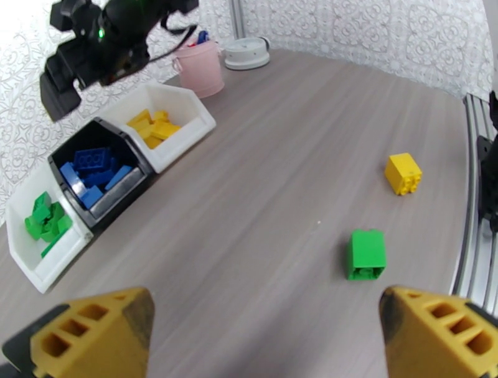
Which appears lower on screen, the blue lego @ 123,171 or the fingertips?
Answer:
The fingertips
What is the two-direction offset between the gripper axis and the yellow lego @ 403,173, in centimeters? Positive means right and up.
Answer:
[16.5, -3.3]
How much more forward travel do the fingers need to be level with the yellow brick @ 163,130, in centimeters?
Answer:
32.0
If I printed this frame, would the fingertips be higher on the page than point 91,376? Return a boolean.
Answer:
True
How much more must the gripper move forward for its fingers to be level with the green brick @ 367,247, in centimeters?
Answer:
10.7
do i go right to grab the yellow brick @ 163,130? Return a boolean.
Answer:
False
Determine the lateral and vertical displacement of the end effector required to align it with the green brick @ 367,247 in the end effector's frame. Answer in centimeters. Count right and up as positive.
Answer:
[9.5, -6.9]
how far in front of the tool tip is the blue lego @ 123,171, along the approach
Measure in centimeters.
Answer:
23.8
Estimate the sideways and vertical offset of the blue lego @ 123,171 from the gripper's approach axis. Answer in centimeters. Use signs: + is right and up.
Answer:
[-19.4, -5.4]
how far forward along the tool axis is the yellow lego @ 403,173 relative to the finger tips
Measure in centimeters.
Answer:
18.6
